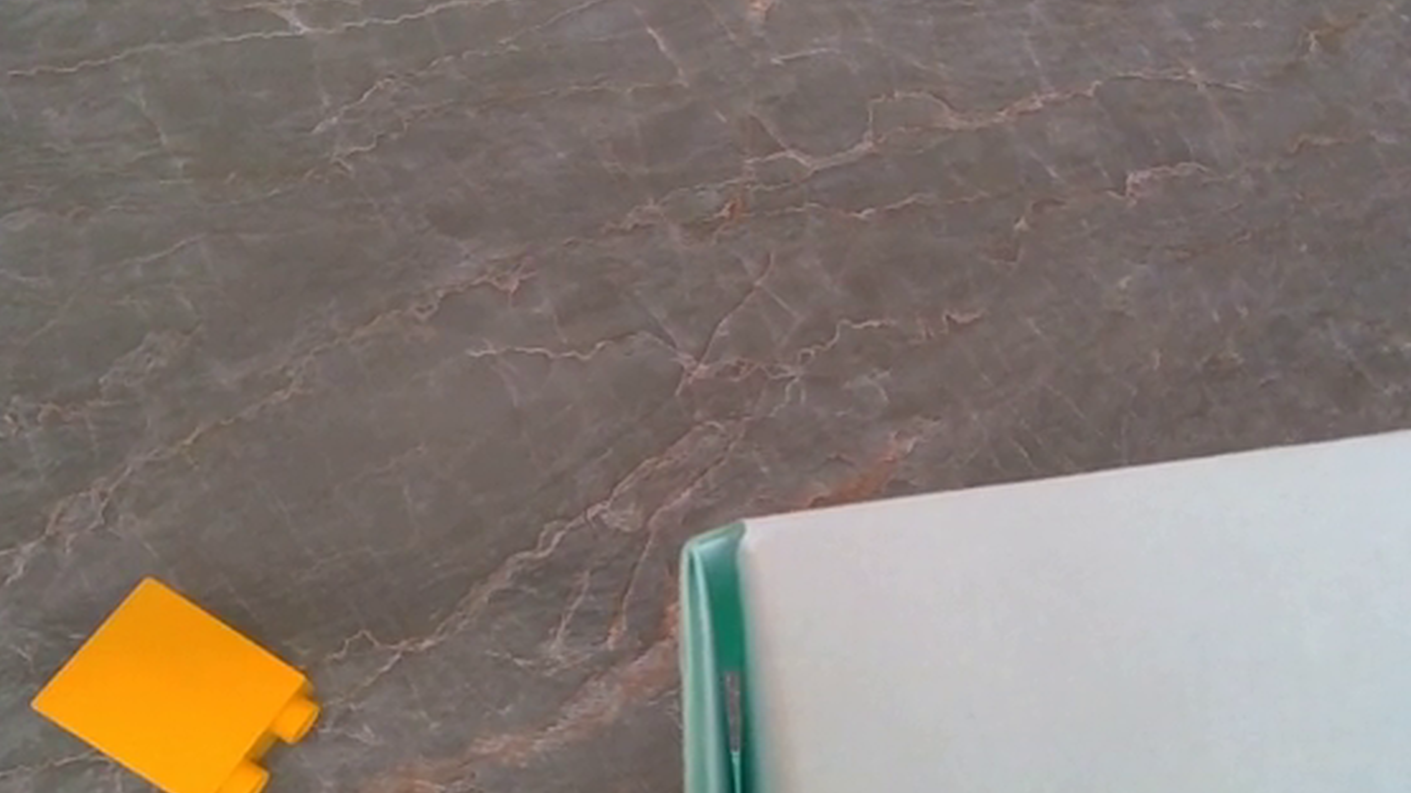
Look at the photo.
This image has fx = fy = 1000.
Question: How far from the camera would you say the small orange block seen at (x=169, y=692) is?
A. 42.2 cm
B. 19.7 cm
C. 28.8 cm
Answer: B

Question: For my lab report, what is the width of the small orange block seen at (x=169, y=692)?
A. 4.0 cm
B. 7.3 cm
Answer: A

